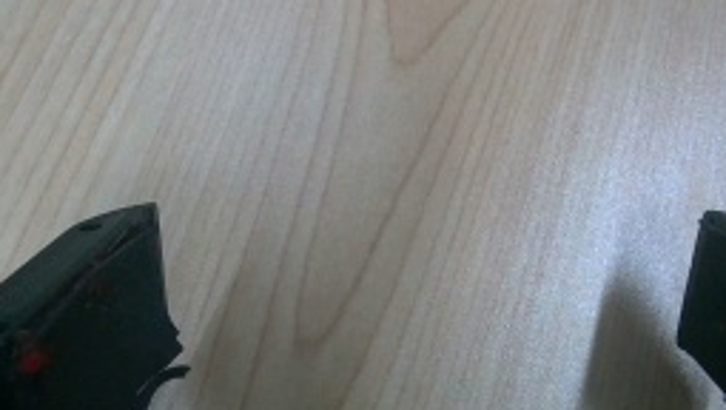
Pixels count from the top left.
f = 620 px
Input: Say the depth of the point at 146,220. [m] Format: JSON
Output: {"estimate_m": 0.088}
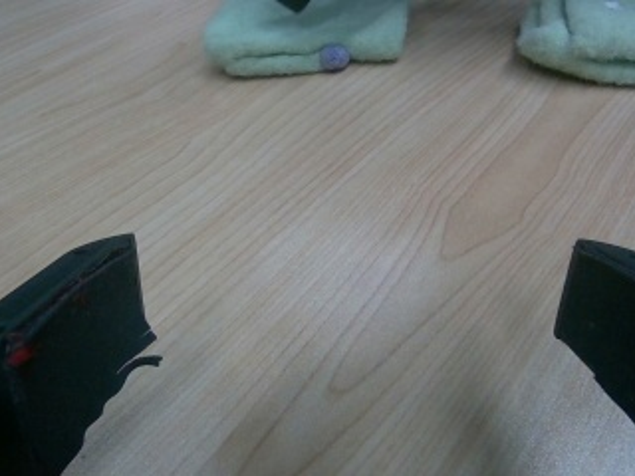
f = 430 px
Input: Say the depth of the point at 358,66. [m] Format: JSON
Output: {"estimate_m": 0.238}
